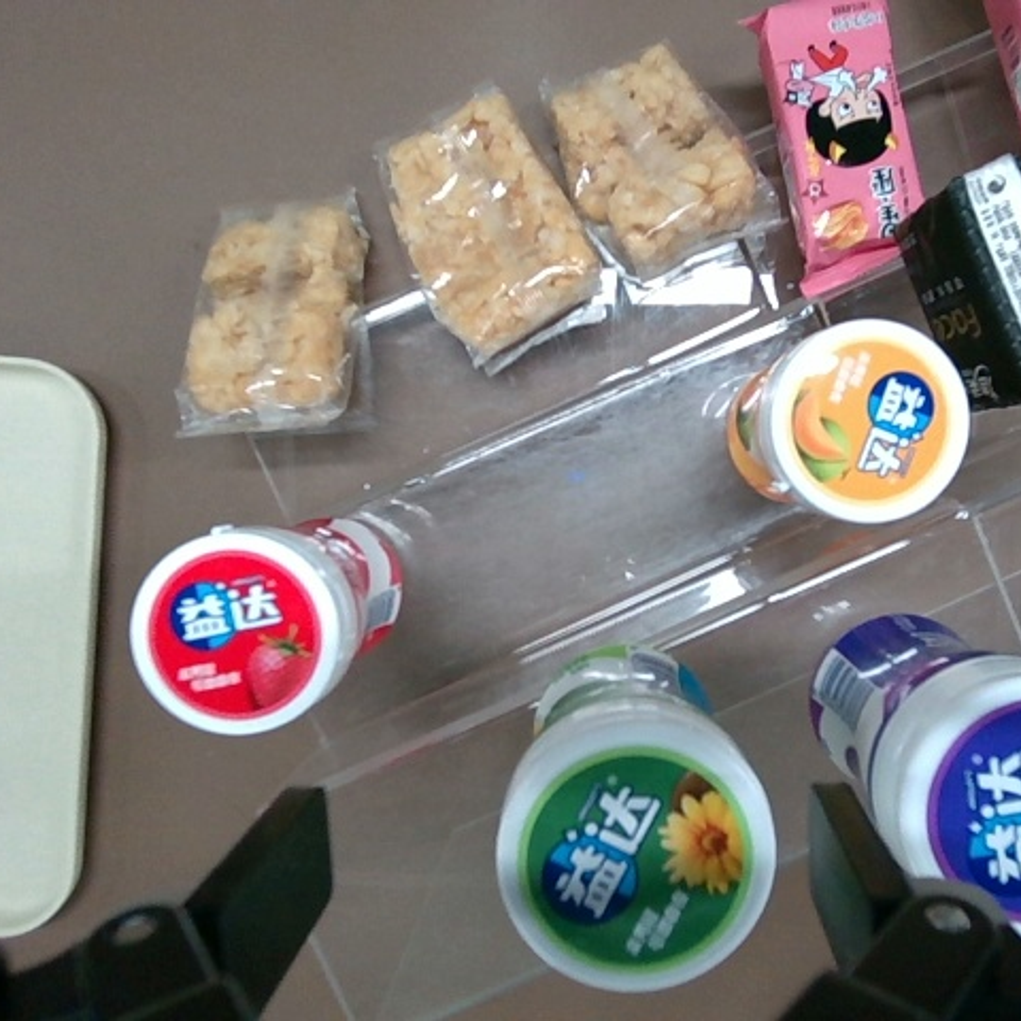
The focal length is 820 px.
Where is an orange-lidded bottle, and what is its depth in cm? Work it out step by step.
Location: (854, 422)
Endpoints: (822, 512), (883, 320)
Apparent size = √((883 − 822)² + (512 − 320)²) = 201 px
Physical size ≈ 5.4 cm
Distance = focal length × physical size / apparent size = 820 × 5.4 / 201 = 22.0 cm
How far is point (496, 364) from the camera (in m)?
0.363
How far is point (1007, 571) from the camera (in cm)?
39.1
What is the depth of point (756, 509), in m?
0.385
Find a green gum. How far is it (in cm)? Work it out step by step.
Location: (639, 849)
Endpoints: (509, 917), (736, 745)
Apparent size = √((736 − 509)² + (917 − 745)²) = 285 px
Physical size ≈ 5.5 cm
Distance = focal length × physical size / apparent size = 820 × 5.5 / 285 = 15.8 cm
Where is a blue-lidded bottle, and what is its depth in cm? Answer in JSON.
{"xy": [1013, 794], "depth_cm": 15.9}
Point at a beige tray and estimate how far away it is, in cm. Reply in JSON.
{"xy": [3, 705], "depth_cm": 37.8}
